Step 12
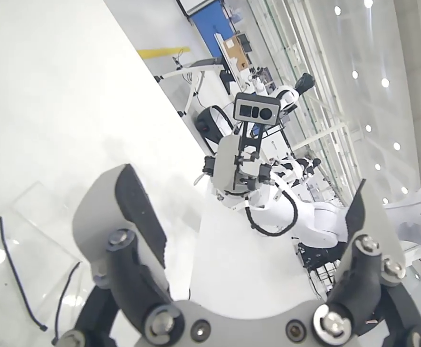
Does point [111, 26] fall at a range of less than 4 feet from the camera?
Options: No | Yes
Yes
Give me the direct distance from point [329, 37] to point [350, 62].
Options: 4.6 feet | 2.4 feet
2.4 feet
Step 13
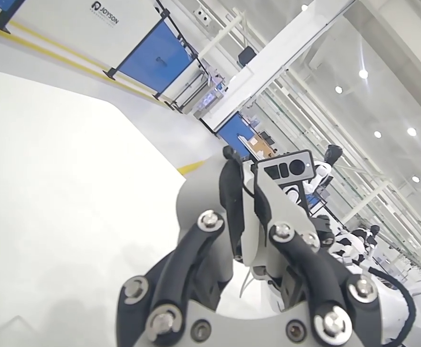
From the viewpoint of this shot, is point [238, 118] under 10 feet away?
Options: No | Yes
No
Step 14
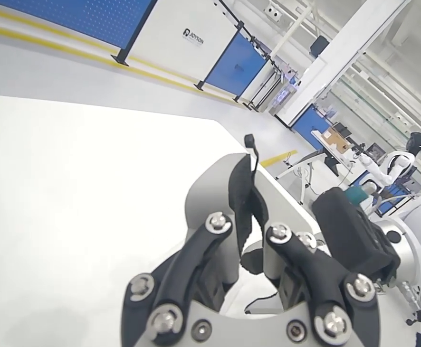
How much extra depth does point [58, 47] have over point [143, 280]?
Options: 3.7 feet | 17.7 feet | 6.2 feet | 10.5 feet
6.2 feet
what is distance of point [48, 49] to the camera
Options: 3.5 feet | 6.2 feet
6.2 feet
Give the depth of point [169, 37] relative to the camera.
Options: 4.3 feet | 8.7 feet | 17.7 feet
8.7 feet
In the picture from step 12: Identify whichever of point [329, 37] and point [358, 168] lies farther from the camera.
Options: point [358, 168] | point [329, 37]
point [358, 168]
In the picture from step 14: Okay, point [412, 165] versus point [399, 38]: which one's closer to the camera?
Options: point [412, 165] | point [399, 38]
point [412, 165]
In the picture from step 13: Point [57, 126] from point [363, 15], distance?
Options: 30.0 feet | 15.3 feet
15.3 feet
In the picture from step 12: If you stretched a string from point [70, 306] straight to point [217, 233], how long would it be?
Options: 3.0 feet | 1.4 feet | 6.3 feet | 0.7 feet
6.3 feet
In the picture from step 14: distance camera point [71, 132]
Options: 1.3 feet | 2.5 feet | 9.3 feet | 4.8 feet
1.3 feet
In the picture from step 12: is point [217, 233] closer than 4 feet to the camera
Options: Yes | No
No
